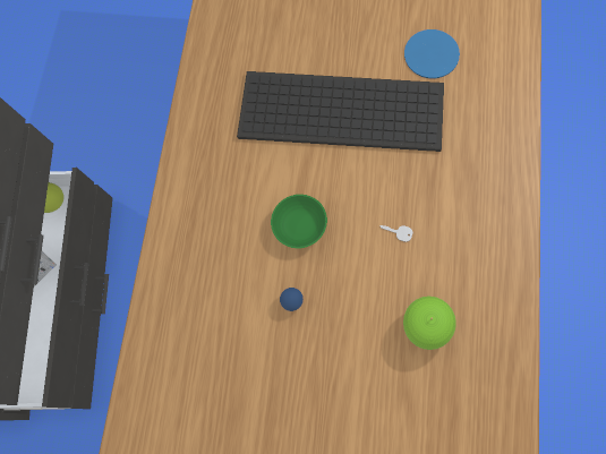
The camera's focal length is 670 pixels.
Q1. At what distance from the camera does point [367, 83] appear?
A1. 118.6 centimetres

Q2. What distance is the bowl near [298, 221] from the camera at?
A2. 114.2 centimetres

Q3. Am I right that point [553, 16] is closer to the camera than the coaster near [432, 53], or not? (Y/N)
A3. N

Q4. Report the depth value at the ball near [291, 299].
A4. 107.3 centimetres

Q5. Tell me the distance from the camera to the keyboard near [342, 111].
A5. 117.6 centimetres

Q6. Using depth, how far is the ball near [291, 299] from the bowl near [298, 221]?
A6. 14.1 centimetres

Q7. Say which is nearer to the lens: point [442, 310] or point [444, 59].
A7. Point [442, 310]

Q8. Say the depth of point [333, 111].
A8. 117.7 centimetres

